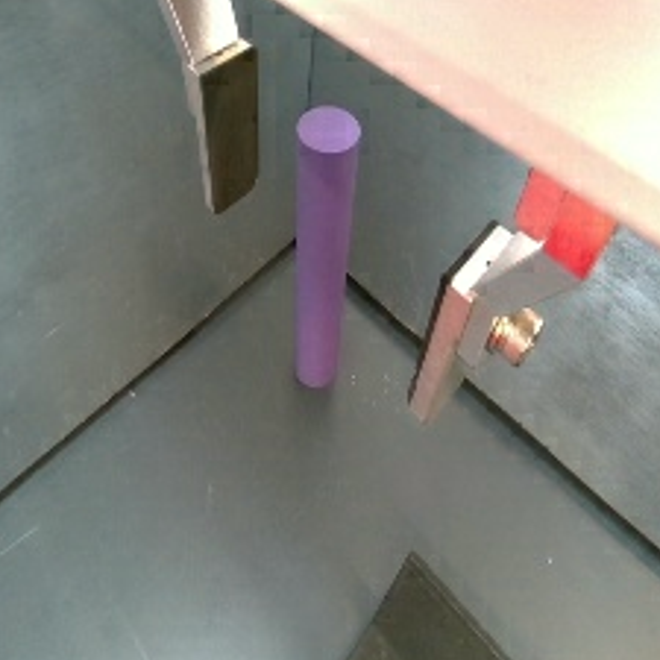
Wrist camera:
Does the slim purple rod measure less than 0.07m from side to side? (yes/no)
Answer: yes
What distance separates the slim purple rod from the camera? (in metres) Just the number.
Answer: 0.262
